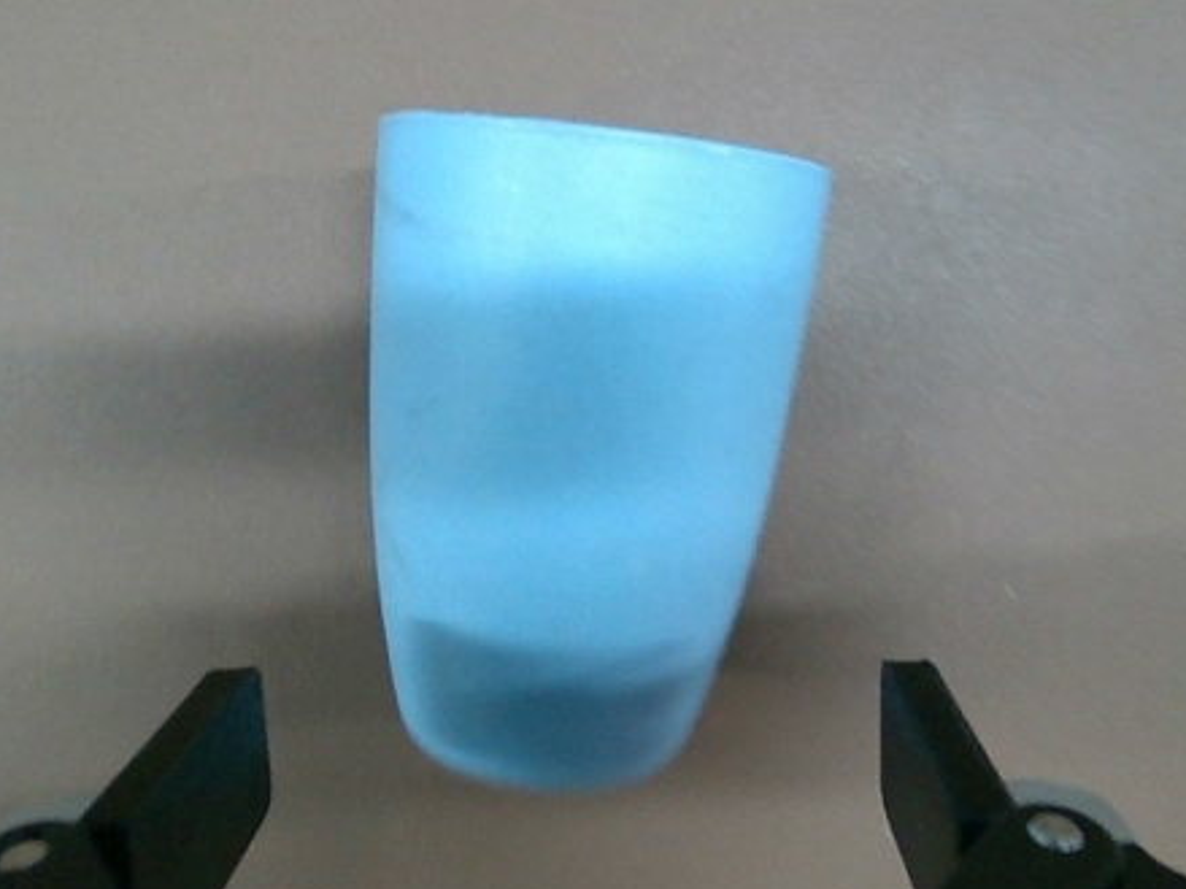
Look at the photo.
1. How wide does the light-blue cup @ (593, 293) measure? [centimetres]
7 centimetres
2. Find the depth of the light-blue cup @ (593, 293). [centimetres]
15 centimetres
